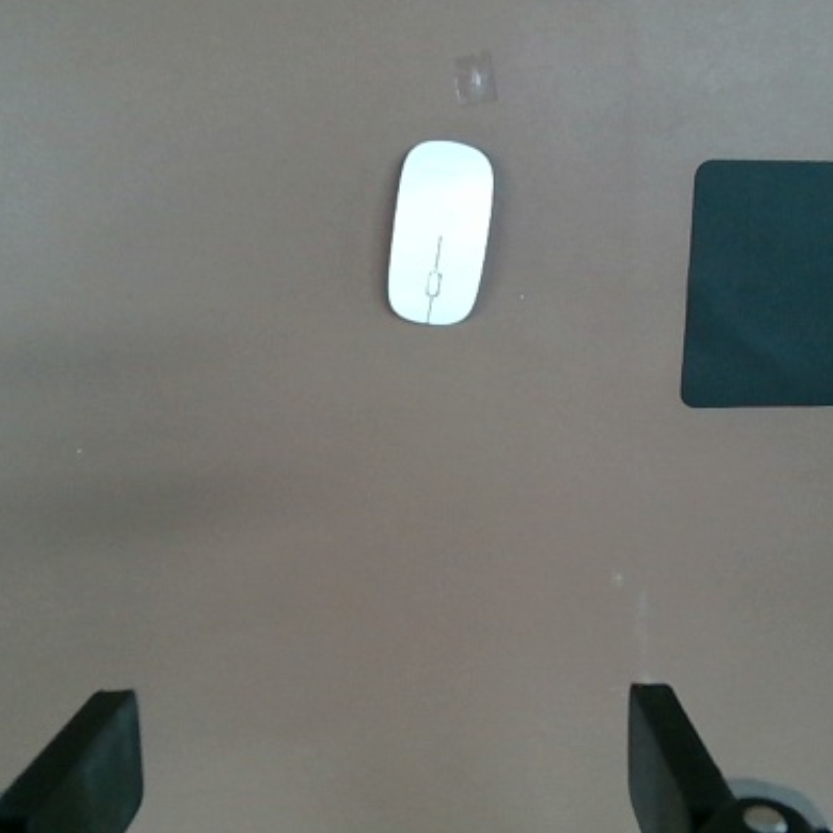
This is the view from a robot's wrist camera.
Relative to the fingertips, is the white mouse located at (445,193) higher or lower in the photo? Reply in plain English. The white mouse located at (445,193) is higher in the photo.
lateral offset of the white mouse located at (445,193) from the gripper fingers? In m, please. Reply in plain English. The arm's lateral step to align the jaws with the white mouse located at (445,193) is 0.013 meters to the right.
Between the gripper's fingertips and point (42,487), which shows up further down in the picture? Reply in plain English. In the picture, the gripper's fingertips appear further down.
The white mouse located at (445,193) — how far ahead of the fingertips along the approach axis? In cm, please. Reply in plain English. The axial distance from the jaws to the white mouse located at (445,193) is 35.7 centimeters.
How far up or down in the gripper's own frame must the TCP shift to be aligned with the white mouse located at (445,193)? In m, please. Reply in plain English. The TCP, moving up or down in the gripper's own frame to center on the white mouse located at (445,193), needs to go 0.151 meters up.
